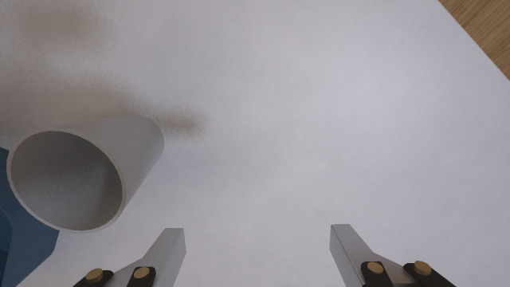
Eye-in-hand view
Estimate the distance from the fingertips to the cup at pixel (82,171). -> 0.207 m
